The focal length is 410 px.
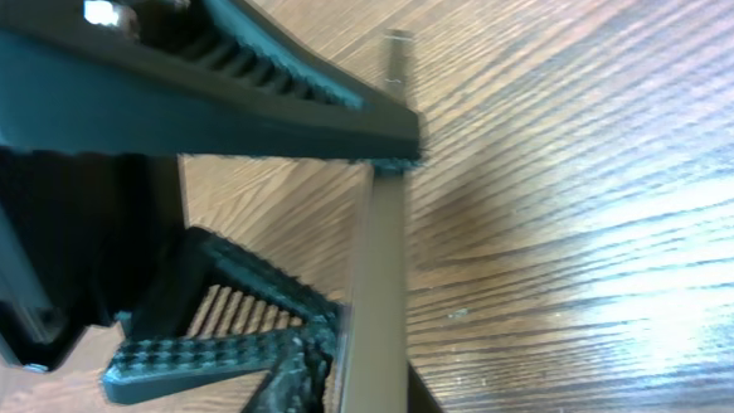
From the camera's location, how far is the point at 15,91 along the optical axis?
5.9cm

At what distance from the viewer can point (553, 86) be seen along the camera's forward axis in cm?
23.2

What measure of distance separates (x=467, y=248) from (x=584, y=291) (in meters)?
0.062

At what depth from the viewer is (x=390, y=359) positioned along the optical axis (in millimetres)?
61

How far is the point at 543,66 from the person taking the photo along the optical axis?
0.240m

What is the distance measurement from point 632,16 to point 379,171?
21.1cm

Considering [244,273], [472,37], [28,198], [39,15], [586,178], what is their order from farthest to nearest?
[472,37]
[586,178]
[244,273]
[28,198]
[39,15]

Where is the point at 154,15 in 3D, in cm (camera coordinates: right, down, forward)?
(-4.3, -3.8, 8.0)

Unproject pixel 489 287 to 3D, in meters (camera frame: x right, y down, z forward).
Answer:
(0.064, 0.043, 0.217)

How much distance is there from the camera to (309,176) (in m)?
0.336

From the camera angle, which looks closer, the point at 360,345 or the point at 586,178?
the point at 360,345

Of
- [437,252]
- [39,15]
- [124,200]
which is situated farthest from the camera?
[437,252]

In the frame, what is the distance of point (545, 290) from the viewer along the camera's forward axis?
0.200 meters

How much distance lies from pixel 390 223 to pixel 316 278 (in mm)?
227

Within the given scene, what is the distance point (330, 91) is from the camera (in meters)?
0.088

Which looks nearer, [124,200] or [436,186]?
[124,200]

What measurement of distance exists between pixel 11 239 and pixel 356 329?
0.072 meters

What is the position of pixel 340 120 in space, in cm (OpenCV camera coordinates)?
(-0.5, -1.7, 8.0)

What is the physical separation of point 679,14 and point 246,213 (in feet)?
1.081

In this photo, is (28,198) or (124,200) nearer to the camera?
(28,198)

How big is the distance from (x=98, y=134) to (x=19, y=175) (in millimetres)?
24

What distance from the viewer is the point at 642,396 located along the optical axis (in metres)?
0.166

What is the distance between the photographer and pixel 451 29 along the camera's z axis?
0.964 ft
